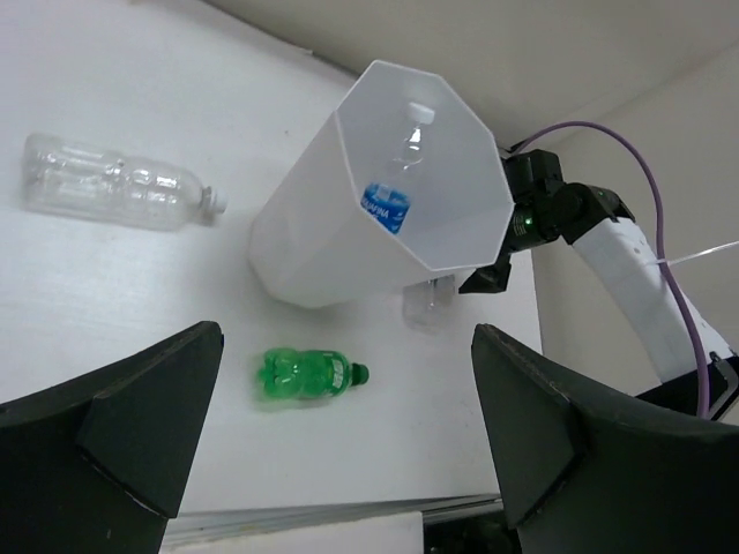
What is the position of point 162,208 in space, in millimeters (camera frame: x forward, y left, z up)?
(563, 248, 91)

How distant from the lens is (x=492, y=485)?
754 millimetres

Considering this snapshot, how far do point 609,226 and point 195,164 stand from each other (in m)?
0.517

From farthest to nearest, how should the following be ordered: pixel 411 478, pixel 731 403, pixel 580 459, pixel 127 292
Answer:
pixel 411 478
pixel 127 292
pixel 731 403
pixel 580 459

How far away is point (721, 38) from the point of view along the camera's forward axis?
0.760 meters

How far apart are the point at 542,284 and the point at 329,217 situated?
75.5 cm

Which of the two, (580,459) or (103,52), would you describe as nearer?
(580,459)

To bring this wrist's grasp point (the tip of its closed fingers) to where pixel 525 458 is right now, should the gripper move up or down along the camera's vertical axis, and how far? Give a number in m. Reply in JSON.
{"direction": "down", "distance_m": 0.023}

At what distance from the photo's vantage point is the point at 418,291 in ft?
2.531

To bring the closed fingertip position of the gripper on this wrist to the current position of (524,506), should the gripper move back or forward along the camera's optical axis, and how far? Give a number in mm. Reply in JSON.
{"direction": "back", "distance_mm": 48}

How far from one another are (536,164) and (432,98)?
18.2cm

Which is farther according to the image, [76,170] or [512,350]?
[76,170]

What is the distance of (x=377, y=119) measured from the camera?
1.590 feet

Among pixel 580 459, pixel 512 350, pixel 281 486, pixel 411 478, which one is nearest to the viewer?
pixel 580 459

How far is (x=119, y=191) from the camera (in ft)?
1.768

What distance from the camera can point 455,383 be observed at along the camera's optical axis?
2.510 ft

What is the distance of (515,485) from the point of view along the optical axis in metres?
0.107

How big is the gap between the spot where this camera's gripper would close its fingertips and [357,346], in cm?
53.1

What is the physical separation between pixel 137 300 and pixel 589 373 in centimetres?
82.7

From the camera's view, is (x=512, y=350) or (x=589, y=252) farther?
(x=589, y=252)

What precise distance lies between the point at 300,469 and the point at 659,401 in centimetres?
41.4

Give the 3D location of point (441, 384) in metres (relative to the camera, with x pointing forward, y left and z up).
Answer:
(0.748, -0.134, -0.171)

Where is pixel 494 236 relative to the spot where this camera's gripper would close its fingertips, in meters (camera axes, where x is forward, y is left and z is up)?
(0.321, -0.145, 0.064)

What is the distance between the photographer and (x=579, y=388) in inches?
3.55

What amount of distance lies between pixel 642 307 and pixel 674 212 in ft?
1.471

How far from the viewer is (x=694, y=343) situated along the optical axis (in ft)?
1.422

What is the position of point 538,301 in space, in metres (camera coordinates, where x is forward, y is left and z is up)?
(1.022, -0.402, -0.046)
